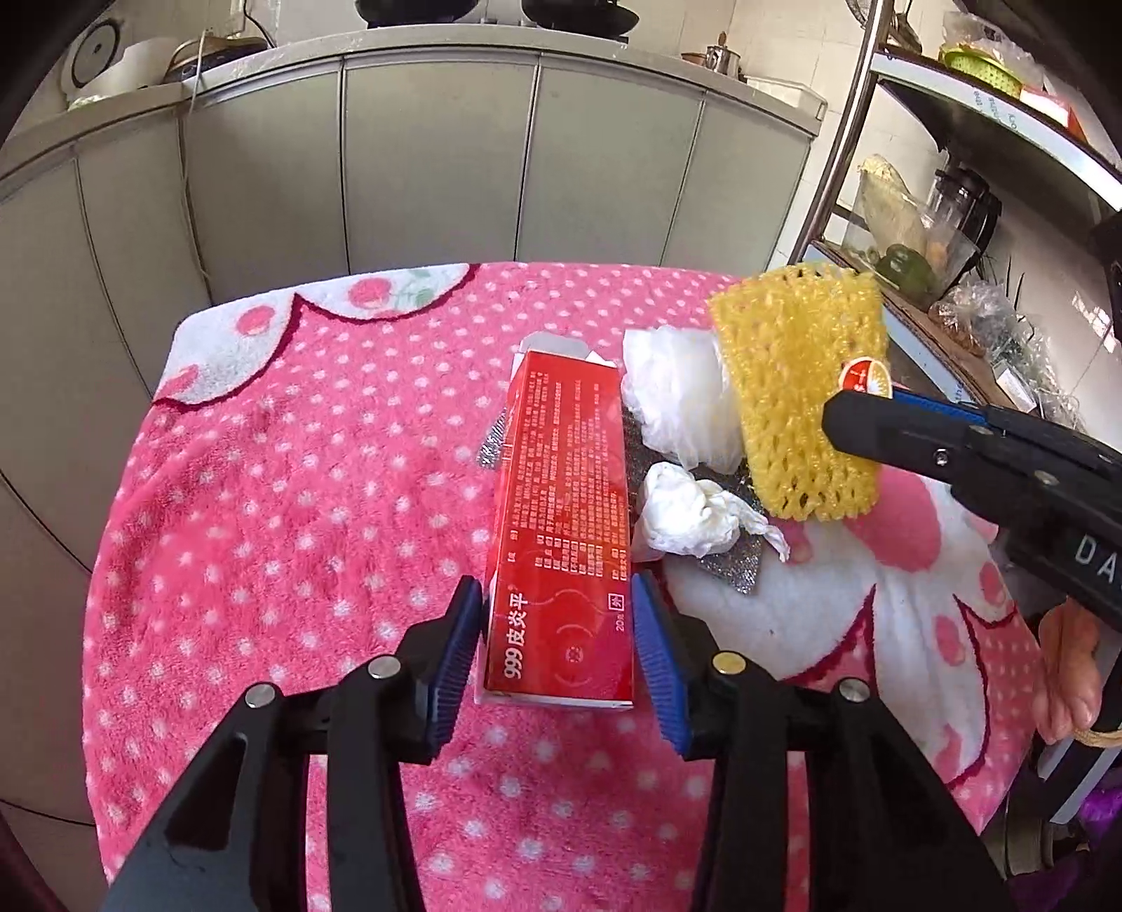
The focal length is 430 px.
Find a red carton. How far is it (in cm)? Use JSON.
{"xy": [559, 631], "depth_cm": 10.9}
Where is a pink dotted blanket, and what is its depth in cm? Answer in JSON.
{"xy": [301, 504], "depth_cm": 15.6}
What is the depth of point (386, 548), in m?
0.15
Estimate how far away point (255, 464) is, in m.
0.16
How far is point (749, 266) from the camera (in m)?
1.10
